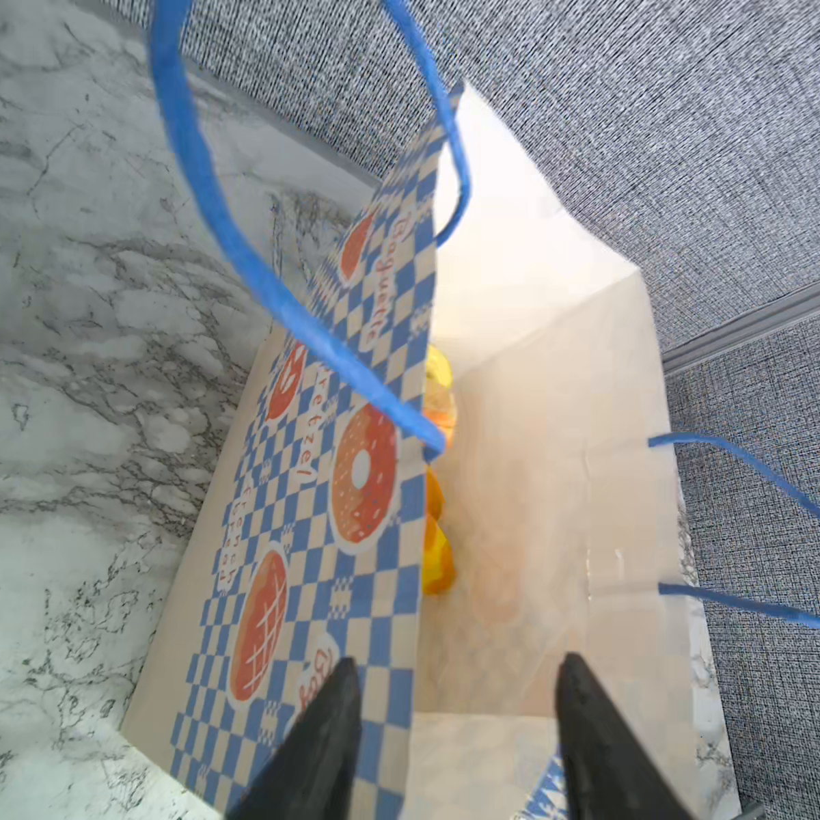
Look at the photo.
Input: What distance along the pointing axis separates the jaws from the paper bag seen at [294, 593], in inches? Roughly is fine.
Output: 2
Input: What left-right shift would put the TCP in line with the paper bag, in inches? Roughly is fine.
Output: 2 to the left
